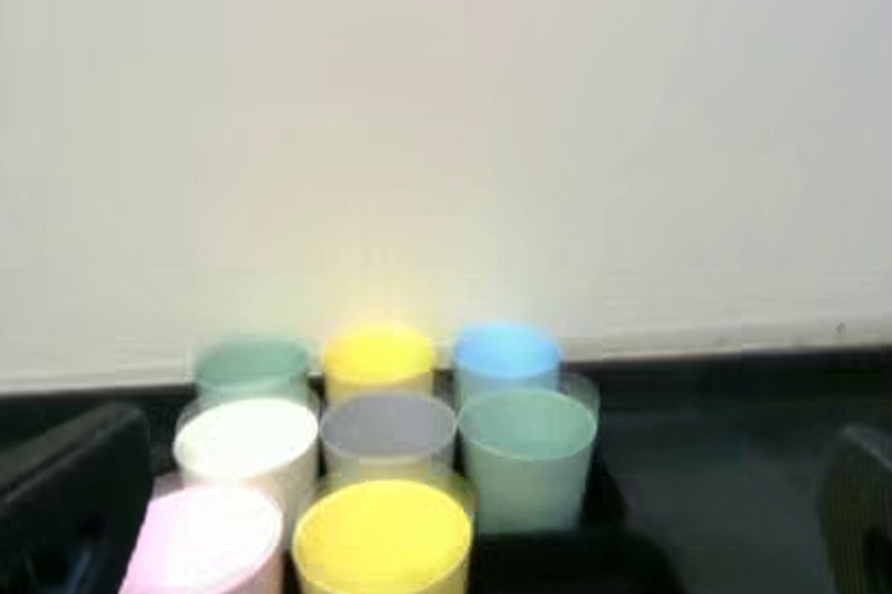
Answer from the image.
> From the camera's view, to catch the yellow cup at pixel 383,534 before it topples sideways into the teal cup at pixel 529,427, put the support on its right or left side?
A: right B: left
A
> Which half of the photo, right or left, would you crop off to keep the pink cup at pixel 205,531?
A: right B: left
A
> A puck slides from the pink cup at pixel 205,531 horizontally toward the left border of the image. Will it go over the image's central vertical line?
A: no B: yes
A
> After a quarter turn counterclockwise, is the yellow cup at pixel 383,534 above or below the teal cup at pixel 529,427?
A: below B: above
A
